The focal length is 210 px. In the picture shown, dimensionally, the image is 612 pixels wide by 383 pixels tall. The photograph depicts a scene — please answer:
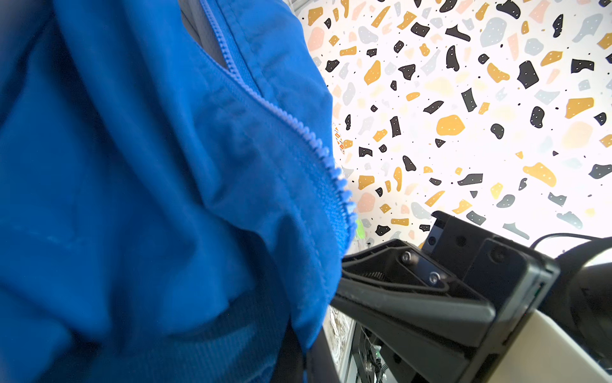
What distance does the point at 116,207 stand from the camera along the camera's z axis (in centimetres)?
6.8

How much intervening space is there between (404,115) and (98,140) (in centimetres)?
69.1

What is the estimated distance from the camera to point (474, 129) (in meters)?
0.58

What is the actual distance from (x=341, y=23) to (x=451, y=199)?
0.57 m

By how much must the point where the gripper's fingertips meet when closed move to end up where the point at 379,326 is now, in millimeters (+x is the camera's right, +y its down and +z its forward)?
(37, 4, 6)

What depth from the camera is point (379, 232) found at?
2.243ft

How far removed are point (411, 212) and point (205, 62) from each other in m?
0.68

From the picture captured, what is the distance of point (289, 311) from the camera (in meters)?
0.08

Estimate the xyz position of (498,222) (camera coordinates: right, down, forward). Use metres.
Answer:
(0.537, 0.052, 0.584)

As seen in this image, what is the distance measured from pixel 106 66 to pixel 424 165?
693 mm

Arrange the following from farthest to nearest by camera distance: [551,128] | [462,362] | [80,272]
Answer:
[551,128]
[462,362]
[80,272]

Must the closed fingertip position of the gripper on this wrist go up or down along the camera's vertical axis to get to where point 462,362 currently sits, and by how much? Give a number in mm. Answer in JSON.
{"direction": "down", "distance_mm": 18}

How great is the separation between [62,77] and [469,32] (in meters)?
0.79

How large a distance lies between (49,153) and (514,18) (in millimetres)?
844

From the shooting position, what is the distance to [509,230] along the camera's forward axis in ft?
1.90

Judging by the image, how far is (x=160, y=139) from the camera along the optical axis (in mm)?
70

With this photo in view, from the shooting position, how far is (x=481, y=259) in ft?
0.35

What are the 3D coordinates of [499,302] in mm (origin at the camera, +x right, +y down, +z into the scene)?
(87, 41, 95)

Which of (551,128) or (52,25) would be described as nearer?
(52,25)

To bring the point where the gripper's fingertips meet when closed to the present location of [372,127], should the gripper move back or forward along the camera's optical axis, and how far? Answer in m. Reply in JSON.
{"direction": "forward", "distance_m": 0.554}

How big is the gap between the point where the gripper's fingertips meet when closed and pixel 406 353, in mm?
54

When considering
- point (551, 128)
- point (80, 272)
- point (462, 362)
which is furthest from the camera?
point (551, 128)

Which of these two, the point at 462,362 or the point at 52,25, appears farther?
the point at 462,362

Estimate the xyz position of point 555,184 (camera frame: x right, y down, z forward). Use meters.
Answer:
(0.637, -0.042, 0.539)

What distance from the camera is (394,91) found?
24.30 inches

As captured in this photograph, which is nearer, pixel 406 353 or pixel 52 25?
pixel 52 25

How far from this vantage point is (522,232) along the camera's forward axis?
571 mm
